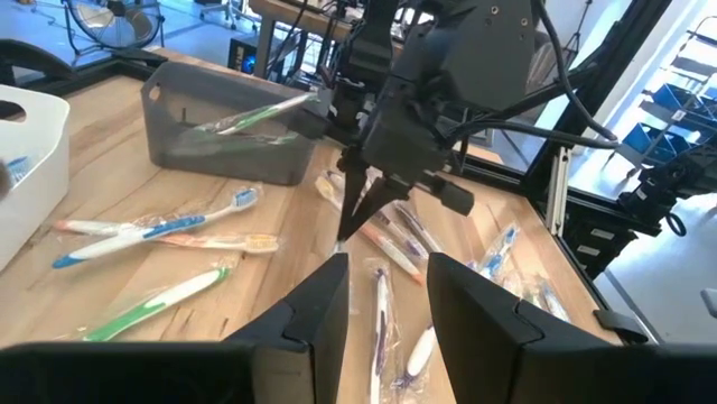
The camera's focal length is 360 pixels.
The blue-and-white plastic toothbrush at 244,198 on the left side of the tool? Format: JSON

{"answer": true}

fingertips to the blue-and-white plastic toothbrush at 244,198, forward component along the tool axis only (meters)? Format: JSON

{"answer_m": 0.264}

